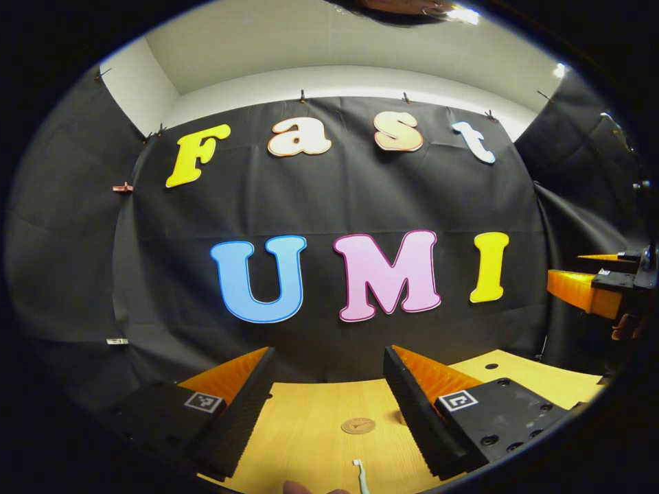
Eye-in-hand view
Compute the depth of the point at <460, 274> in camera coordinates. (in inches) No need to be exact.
28 in
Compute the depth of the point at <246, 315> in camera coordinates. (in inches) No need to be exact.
26 in
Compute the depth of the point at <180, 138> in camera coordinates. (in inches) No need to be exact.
30 in
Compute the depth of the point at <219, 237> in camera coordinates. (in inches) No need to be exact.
27 in
